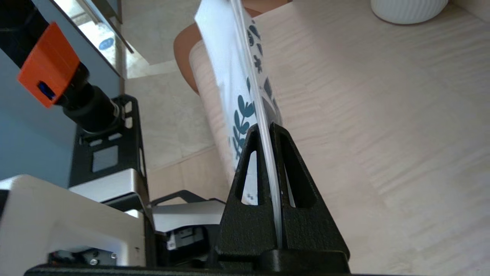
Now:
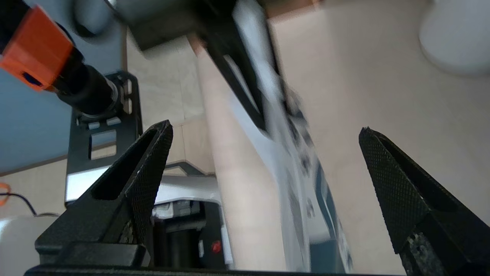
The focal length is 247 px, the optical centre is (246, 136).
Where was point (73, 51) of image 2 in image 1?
[80, 65]
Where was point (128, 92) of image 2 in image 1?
[129, 110]
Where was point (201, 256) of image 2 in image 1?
out of view
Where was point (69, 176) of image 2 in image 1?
[70, 188]
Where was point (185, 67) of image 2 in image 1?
[180, 110]
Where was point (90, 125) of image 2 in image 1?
[92, 143]
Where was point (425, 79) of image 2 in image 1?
[383, 35]
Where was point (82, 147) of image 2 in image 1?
[84, 162]
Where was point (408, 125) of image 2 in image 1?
[376, 68]
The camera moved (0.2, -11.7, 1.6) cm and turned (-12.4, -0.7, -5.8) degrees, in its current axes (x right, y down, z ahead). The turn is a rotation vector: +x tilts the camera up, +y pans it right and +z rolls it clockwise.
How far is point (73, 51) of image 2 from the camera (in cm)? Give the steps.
Match in image 1: (80, 65)
Lens distortion: small
Without the rotation = (80, 65) rotated by (12.4, 0.7, 5.8) degrees = (80, -15)
Shift in y = -15 - 51 = -66 px
Pixels from centre = -15 - 136 = -151 px
Depth = (focal length × move down - pixels from centre × move ahead) / shift = (247 × (-11.7) - (-151) × 1.6) / (-66) = (-2889.9 - (-241.6)) / (-66) = -2648.3 / (-66) = 40.1 cm
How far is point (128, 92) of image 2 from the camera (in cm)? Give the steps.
Match in image 1: (129, 110)
Lens distortion: small
Without the rotation = (129, 110) rotated by (12.4, 0.7, 5.8) degrees = (133, 42)
Shift in y = 42 - 92 = -50 px
Pixels from centre = 42 - 136 = -94 px
Depth = (focal length × move down - pixels from centre × move ahead) / shift = (247 × (-11.7) - (-94) × 1.6) / (-50) = (-2889.9 - (-150.4)) / (-50) = -2739.5 / (-50) = 54.8 cm
